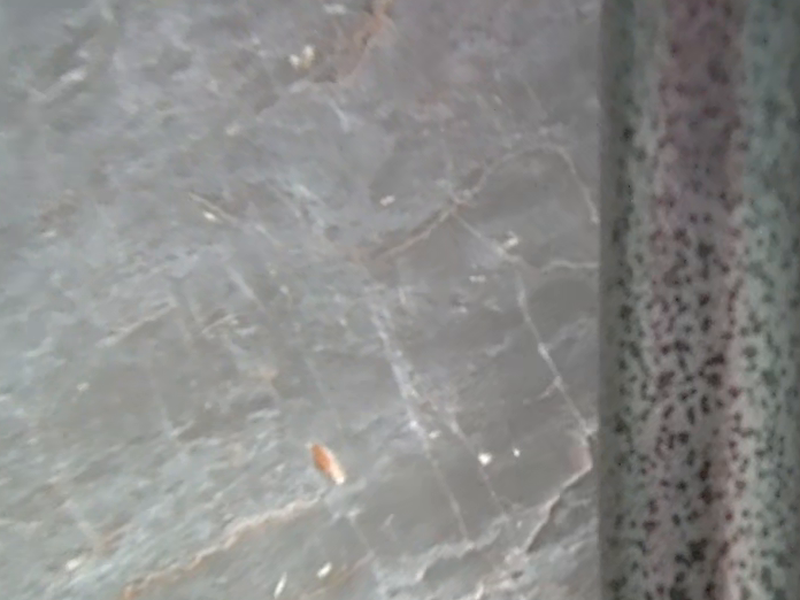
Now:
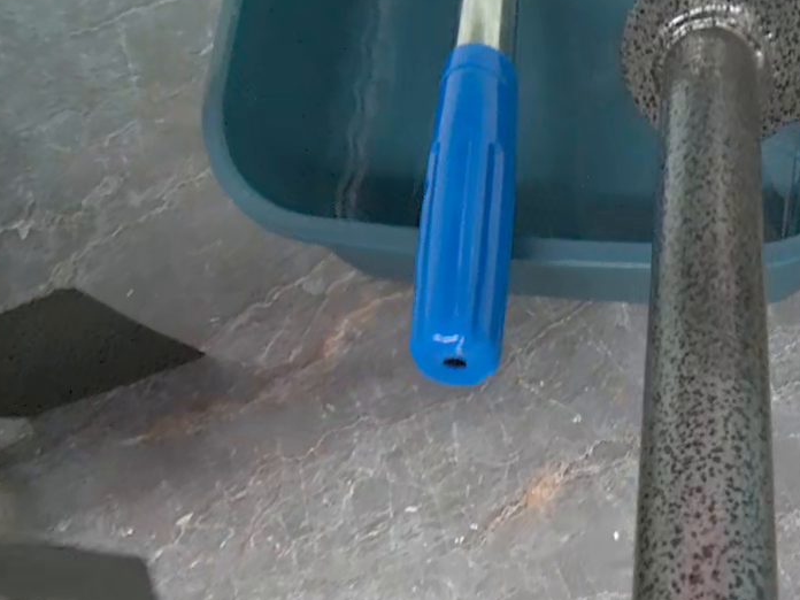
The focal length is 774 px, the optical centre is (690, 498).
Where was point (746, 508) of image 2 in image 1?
moved
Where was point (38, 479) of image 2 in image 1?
out of view
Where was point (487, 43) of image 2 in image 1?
out of view
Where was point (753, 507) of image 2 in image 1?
moved
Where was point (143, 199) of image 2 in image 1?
out of view
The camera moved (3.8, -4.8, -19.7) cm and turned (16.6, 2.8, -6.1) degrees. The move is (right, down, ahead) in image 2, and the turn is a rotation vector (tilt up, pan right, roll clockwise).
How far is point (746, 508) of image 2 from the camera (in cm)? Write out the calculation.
Same point in image 1: it moved, so can't triangulate
Estimated depth ≈ 11.2 cm
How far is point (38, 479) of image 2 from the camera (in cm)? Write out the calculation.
Same point in image 1: out of view, so can't triangulate
Estimated depth ≈ 33.6 cm
